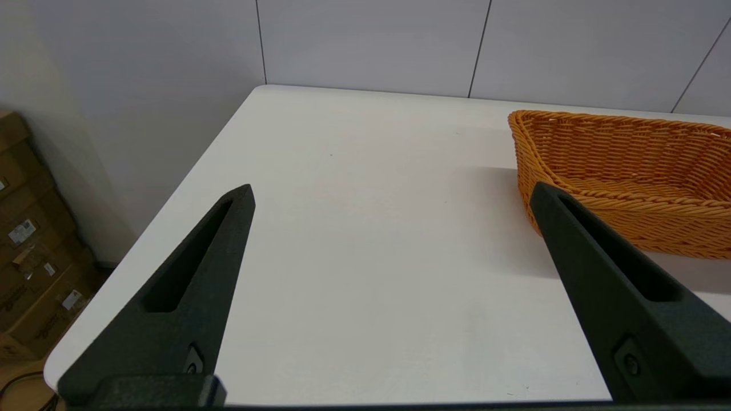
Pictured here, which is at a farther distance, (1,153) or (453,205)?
(1,153)

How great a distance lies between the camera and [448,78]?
0.696m

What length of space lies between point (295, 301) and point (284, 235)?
0.288 ft

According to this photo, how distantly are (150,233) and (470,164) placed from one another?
1.346 feet

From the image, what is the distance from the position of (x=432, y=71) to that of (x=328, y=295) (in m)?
0.512

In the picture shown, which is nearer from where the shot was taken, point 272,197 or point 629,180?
point 272,197

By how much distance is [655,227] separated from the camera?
0.365 metres

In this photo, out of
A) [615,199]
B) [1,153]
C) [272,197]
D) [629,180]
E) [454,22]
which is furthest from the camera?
[1,153]

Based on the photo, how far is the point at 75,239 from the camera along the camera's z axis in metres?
1.072

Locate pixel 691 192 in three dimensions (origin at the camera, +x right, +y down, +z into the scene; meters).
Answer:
(0.427, -0.025, 0.486)

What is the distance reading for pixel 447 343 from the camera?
0.307 m

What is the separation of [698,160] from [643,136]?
0.264 ft

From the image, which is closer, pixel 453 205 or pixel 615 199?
pixel 615 199

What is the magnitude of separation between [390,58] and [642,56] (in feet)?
1.488

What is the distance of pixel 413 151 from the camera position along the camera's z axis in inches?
21.55

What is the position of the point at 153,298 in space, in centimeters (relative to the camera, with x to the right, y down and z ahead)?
(-4.6, 1.9, 7.8)

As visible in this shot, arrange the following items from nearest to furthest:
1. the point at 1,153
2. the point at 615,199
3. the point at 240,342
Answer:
the point at 240,342 → the point at 615,199 → the point at 1,153

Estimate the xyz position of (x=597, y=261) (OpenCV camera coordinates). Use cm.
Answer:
(5.5, 1.3, 8.9)

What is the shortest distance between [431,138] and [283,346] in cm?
40.1

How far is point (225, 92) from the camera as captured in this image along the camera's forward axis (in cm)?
73.0

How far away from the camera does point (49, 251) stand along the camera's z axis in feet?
3.234

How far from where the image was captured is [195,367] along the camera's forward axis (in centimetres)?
7.6

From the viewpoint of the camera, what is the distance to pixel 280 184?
461mm
